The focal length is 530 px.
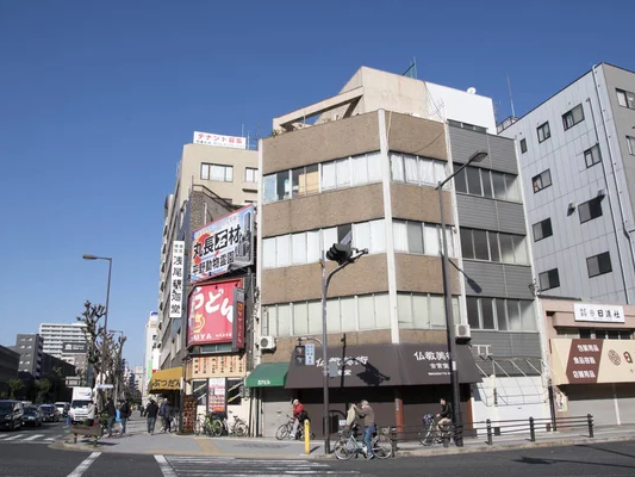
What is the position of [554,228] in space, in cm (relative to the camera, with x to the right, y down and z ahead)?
(1727, -74, 3847)

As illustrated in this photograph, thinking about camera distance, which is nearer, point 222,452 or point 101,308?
point 222,452

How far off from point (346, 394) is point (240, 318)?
24.2 feet

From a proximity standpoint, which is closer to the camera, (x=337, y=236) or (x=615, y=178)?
(x=337, y=236)

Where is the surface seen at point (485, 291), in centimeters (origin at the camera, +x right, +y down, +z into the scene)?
(861, 272, 2714)

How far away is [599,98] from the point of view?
35683mm

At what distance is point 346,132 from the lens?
2798 centimetres

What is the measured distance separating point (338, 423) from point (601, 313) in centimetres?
1628

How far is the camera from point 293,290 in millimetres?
26868

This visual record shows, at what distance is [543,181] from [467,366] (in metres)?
21.4

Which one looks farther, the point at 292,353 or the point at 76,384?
the point at 76,384

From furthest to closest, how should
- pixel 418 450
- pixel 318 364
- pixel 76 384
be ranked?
1. pixel 76 384
2. pixel 318 364
3. pixel 418 450

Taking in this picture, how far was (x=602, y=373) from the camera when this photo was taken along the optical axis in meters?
27.5

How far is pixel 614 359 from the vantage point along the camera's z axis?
28269 millimetres

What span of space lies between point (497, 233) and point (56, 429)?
3290 cm

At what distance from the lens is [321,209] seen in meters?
27.3

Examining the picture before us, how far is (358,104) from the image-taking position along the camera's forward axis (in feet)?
106

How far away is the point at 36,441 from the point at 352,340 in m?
15.7

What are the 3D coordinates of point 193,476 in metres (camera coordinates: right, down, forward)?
(-3.11, 5.97, 13.43)

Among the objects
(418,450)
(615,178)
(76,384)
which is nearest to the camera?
(418,450)

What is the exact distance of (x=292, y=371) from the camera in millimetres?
24758

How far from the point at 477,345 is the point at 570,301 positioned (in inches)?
317

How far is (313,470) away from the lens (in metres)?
14.6
